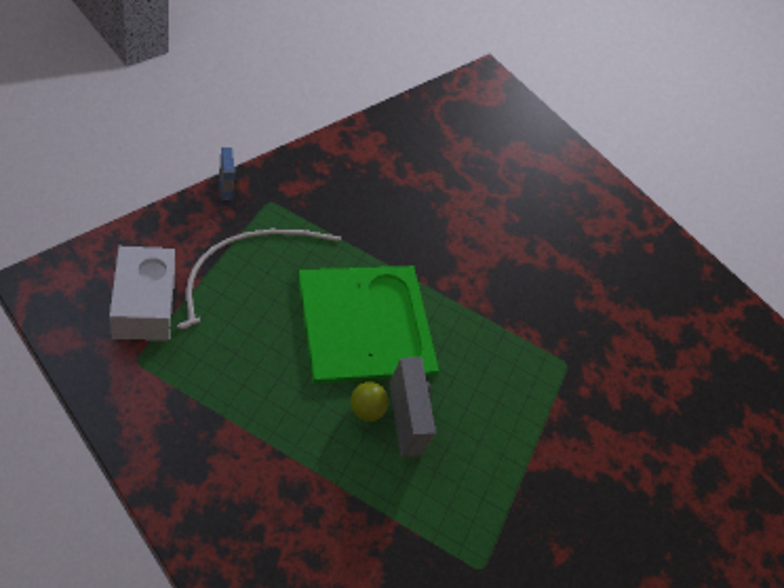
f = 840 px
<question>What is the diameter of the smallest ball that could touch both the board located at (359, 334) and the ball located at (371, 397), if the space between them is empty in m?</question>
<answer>About 0.017 m</answer>
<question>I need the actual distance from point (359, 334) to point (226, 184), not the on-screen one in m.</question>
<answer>About 0.265 m</answer>
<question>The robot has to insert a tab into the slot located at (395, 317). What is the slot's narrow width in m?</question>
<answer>About 0.053 m</answer>
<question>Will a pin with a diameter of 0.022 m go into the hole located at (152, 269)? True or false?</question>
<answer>True</answer>
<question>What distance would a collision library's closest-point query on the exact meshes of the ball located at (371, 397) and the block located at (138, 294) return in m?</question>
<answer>About 0.222 m</answer>
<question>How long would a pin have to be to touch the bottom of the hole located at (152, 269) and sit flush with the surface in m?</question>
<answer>About 0.010 m</answer>
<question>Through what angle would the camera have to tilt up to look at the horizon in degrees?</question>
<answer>About 55 deg</answer>
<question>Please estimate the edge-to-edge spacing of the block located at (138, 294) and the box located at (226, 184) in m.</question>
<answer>About 0.130 m</answer>
